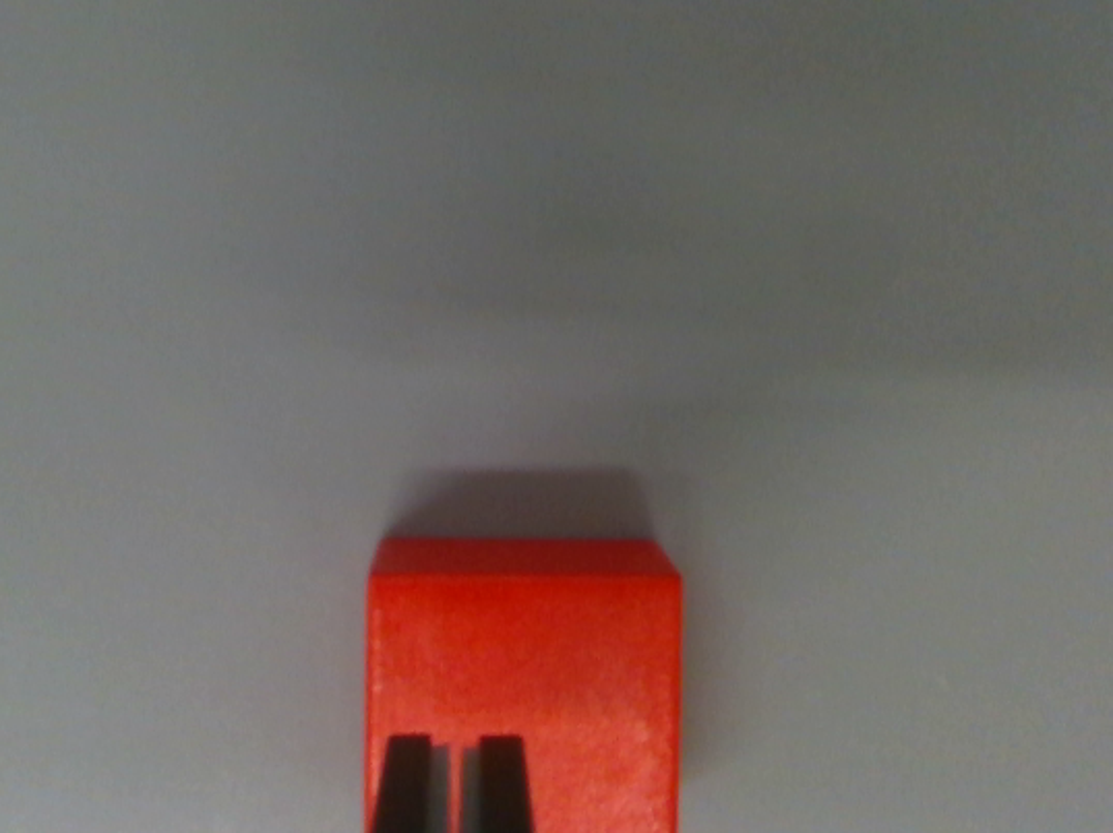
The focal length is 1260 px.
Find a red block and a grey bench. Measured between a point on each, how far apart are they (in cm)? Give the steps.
Red block: pixel (526, 668), depth ≈ 17.5 cm
Grey bench: pixel (203, 255), depth ≈ 19.0 cm
Gap across the image ≈ 7.5 cm
Depth gap = 19.0 - 17.5 = 1.5 cm
Distance = √(gap across the image² + depth gap²) = √(7.5² + 1.5²) = 7.6 cm
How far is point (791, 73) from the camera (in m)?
0.189
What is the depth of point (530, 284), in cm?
19.1
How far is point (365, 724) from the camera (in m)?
0.179
